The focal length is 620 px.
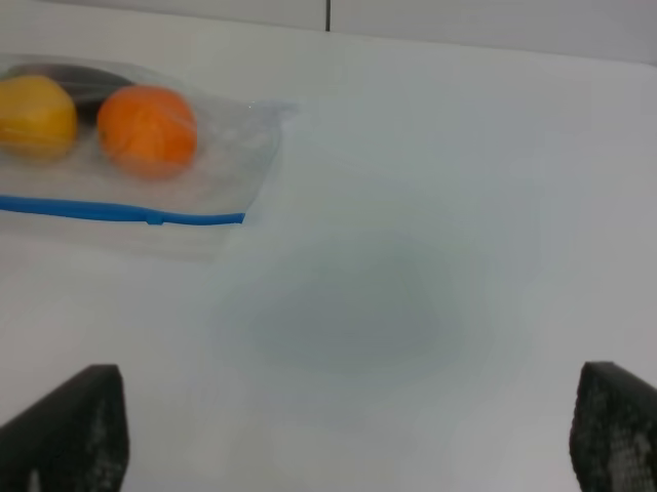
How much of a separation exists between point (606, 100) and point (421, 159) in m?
0.210

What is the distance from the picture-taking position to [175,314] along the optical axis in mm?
446

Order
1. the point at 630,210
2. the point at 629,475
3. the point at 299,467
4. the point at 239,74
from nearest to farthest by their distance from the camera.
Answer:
the point at 629,475 → the point at 299,467 → the point at 630,210 → the point at 239,74

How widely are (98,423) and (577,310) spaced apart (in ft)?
1.340

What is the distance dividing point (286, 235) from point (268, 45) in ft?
0.923

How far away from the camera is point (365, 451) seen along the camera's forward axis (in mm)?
379

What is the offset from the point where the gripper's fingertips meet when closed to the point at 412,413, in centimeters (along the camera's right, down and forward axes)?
(5.0, 7.4, 27.7)

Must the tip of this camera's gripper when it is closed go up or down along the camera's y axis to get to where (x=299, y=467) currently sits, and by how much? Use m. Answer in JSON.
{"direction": "down", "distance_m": 0.100}

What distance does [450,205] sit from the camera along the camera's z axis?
1.708ft

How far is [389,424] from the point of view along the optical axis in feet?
1.283

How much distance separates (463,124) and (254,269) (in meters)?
0.258

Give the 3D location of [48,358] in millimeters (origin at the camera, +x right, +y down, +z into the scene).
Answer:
(-187, 73, 421)

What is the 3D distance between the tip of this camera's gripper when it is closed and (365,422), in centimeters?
28.4

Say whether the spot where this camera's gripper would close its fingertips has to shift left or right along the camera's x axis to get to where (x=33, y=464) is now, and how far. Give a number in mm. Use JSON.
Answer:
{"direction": "left", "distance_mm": 45}

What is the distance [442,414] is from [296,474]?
0.328 ft

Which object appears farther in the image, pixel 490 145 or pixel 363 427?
pixel 490 145

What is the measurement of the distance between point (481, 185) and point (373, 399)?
22.9 cm

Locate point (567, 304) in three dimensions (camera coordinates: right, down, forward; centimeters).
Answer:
(17.5, 4.0, 45.4)

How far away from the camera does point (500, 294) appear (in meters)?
0.459

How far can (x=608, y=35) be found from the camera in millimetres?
652

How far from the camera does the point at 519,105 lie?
613 mm

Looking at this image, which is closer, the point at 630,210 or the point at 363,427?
the point at 363,427

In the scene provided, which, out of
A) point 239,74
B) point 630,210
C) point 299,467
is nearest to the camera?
point 299,467

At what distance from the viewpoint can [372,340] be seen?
1.416ft

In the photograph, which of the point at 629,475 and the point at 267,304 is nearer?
the point at 629,475

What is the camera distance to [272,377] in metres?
0.412

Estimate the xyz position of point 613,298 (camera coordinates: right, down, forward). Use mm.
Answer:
(210, 36, 457)
